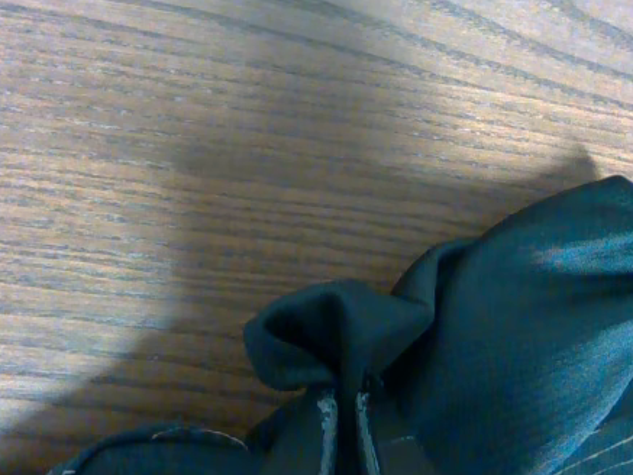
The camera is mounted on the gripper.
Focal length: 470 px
Out of the surface at (273, 430) and the surface at (598, 133), which one is the farther away?
=> surface at (598, 133)
What's the range from the camera to the surface at (445, 44) in millimetres? Number only.
=> 190
How far away from the viewer does the surface at (83, 320) sit in millimetres? Number only.
=> 166
Please report the distance between the lens and the surface at (204, 68). Answer in millimetres. Number only.
=> 178
What distance is the surface at (2, 299) from the camera at in millimetres? Number only.
=> 164
Estimate the camera's range to the surface at (462, 138). Answer in millimetres. Number only.
=> 186
